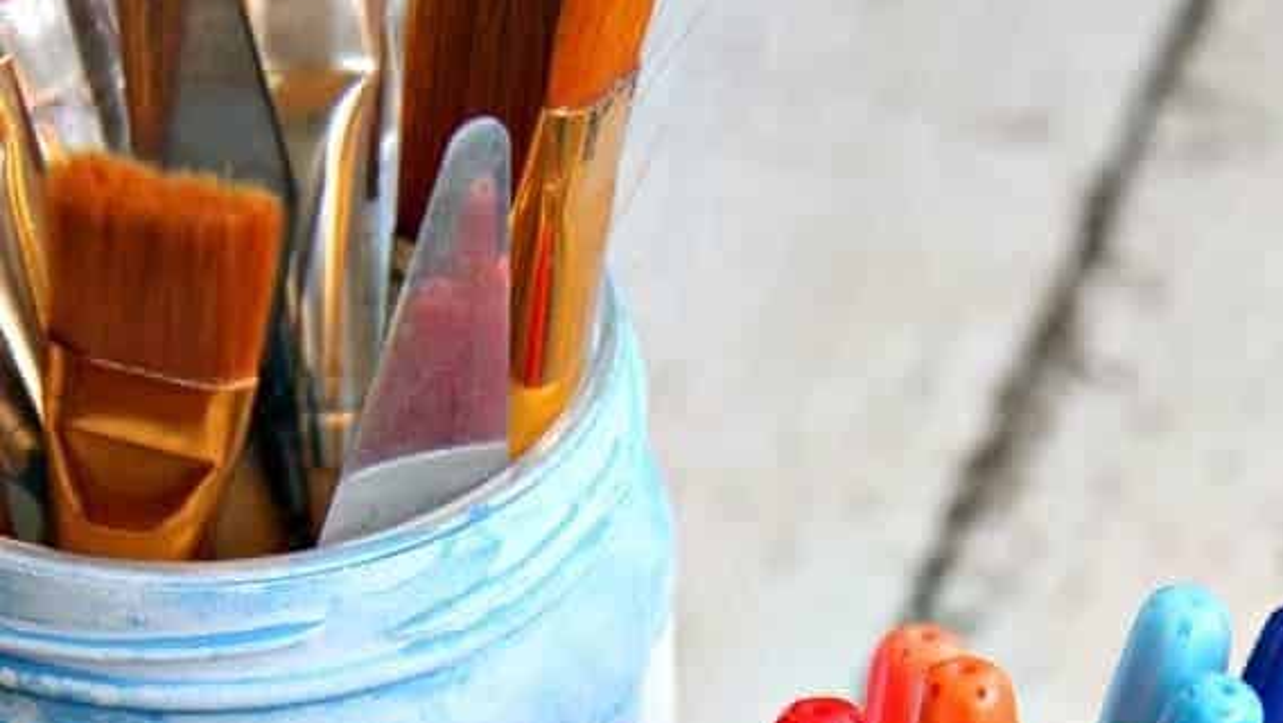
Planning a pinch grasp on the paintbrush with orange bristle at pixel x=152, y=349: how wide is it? It's about 2.0 cm across.
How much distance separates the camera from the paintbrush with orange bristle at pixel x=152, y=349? Estimated at 52.8 cm.
